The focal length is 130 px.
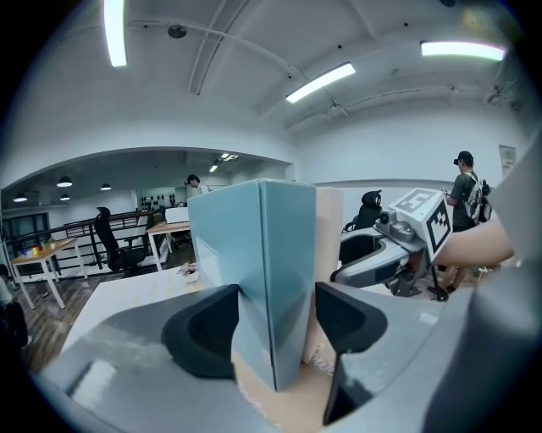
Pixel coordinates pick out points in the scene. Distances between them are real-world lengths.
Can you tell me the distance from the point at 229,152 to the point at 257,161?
8.970ft

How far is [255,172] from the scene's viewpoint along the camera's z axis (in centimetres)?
516.2

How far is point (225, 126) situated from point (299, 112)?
5.964ft

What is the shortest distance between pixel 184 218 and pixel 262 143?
2.34m

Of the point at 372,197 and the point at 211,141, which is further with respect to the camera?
the point at 211,141

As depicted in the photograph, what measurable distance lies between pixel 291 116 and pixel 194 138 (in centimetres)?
241.6

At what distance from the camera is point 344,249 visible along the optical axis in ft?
0.66

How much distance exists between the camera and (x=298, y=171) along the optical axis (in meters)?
3.46

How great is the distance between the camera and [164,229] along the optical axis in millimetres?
1461

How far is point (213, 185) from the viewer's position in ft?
18.78

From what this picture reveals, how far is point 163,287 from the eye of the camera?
374mm

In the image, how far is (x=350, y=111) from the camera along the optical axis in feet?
6.68

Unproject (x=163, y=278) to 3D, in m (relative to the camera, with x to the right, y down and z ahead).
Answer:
(-0.487, 0.253, 0.426)

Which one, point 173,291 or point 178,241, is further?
point 178,241

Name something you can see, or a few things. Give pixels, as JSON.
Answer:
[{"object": "beige box", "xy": [329, 221]}, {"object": "blue box", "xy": [255, 254]}]

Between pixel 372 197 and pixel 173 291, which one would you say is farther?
pixel 372 197

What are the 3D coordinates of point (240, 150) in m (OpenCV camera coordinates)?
(-0.753, -1.511, 2.472)

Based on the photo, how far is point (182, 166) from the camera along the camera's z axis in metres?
4.84
